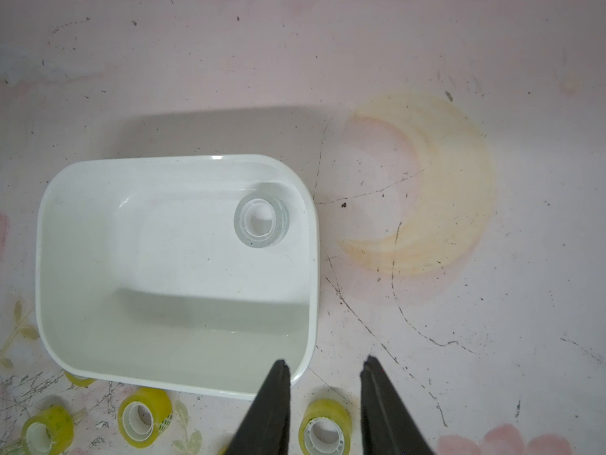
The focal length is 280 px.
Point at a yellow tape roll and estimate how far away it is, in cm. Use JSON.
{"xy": [144, 410], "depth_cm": 29.0}
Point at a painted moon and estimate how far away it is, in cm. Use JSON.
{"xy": [442, 229], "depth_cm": 23.6}
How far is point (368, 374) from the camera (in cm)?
8.6
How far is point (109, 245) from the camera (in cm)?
29.1
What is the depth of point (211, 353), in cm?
24.9
